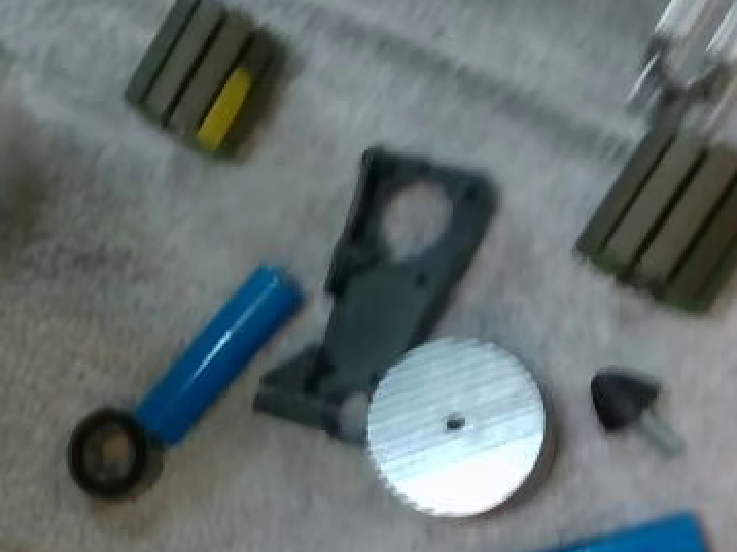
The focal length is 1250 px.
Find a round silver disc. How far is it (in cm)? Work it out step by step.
Position in the image: (455, 417)
Edges: (367, 428), (546, 428)
Span in the image = 546 − 367 = 179 px
True span ≈ 4.9 cm
Depth = focal length × true span ÷ span in the image = 1250 × 4.9 ÷ 179 = 34.2 cm
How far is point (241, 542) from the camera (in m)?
0.401
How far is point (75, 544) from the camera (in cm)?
42.1
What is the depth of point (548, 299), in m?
0.377
